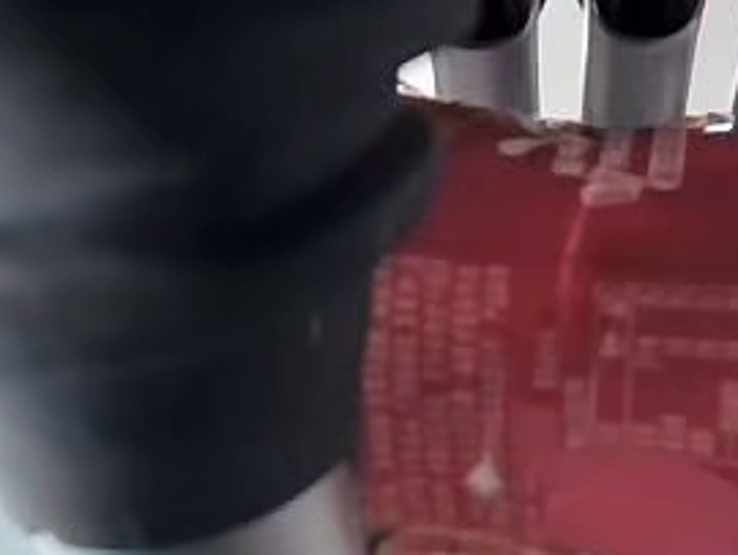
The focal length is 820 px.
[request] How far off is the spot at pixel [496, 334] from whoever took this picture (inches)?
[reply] 3.7
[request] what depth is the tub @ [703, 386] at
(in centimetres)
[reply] 8.6
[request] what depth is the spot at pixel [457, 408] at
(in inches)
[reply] 3.8
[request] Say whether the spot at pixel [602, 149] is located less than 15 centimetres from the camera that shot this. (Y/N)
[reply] Y
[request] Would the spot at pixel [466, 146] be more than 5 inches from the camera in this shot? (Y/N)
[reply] N
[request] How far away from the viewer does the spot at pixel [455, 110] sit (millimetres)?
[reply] 115
